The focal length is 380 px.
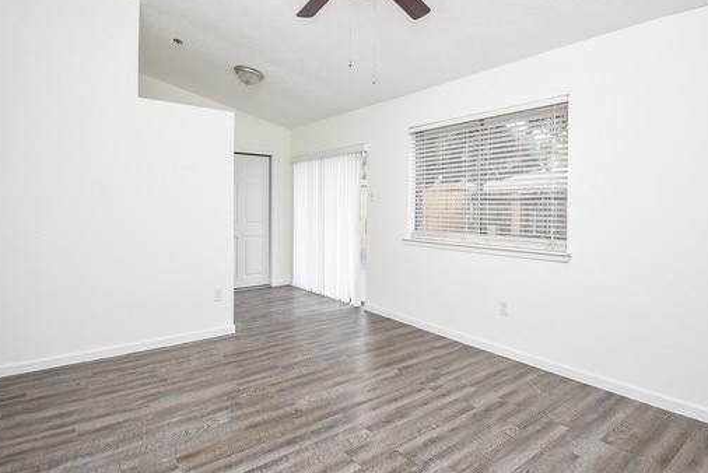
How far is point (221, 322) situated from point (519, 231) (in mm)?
3025

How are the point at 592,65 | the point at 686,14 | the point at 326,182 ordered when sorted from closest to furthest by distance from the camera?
the point at 686,14, the point at 592,65, the point at 326,182

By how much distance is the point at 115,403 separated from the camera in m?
2.59

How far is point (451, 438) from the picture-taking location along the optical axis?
2.20 meters

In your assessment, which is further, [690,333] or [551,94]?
[551,94]

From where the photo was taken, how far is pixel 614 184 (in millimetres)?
2646

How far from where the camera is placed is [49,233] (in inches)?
121

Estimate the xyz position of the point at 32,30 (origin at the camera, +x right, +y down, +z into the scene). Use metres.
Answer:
(-2.53, -1.63, 2.92)

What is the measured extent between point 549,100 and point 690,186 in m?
1.15

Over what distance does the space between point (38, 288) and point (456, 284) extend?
360 cm

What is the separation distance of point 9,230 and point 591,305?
445 cm

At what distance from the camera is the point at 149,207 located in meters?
3.48

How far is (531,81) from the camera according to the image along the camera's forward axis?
305cm

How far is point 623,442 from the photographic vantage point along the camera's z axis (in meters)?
2.17

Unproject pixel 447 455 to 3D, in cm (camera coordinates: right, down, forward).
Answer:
(49, 115, 205)

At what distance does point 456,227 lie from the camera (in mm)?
3803

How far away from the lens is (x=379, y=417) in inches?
95.1

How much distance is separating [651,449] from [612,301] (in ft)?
3.11

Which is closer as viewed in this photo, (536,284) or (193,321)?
(536,284)

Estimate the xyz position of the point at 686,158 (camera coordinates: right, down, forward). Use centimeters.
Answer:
(211, -50, 234)

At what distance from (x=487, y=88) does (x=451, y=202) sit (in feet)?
3.70

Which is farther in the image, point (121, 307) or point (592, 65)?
point (121, 307)

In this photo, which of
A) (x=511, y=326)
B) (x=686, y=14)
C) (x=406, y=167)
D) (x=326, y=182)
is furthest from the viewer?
(x=326, y=182)
